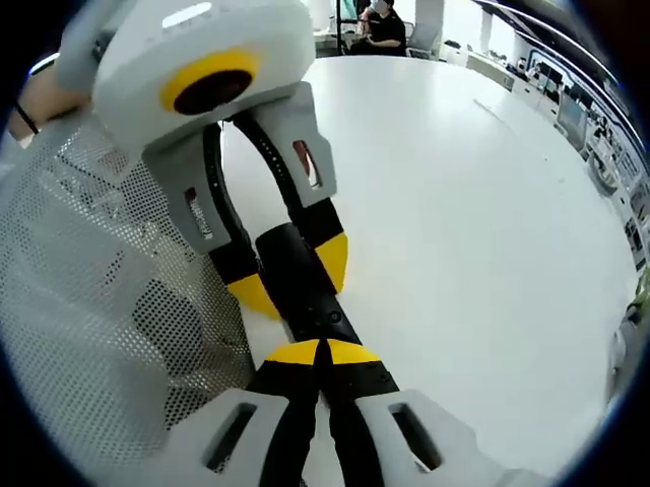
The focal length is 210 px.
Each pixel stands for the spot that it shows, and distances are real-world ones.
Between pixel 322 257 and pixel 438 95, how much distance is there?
47.5cm

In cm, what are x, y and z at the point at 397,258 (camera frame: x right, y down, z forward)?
(6.0, 1.2, 16.5)

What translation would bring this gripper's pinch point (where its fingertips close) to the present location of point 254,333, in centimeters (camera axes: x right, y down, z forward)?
(-6.2, 1.1, 1.5)

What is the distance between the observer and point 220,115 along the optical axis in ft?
0.24

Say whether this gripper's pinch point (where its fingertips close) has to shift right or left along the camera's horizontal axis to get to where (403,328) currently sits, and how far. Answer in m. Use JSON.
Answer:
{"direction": "right", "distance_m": 0.046}

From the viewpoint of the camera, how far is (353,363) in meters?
0.08

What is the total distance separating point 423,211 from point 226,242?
16.9 centimetres

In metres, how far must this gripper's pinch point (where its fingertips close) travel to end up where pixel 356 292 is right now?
0.04

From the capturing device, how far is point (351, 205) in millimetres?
195

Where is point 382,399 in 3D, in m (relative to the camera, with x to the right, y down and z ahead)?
(0.019, 0.049, 0.052)

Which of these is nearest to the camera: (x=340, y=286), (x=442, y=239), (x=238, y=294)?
(x=238, y=294)

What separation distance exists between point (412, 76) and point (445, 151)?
39.2cm

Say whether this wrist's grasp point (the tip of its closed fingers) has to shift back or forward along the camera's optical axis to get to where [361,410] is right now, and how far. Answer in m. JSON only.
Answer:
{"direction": "back", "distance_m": 0.080}

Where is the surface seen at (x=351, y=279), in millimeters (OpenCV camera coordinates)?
(22, 27, 160)

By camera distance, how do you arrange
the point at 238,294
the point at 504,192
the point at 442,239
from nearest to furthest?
the point at 238,294
the point at 442,239
the point at 504,192

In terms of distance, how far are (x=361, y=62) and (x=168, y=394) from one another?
2.770ft

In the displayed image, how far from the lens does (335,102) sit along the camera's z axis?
314 mm

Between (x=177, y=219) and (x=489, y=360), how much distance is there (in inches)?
9.07

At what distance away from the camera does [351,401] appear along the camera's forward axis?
55 mm

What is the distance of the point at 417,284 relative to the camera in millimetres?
152

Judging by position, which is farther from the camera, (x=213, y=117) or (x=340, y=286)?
(x=340, y=286)

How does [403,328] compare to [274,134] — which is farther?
[403,328]

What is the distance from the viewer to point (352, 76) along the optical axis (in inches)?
15.83

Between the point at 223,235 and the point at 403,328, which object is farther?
the point at 403,328

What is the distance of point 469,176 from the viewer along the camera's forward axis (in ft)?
0.68

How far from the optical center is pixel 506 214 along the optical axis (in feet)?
0.58
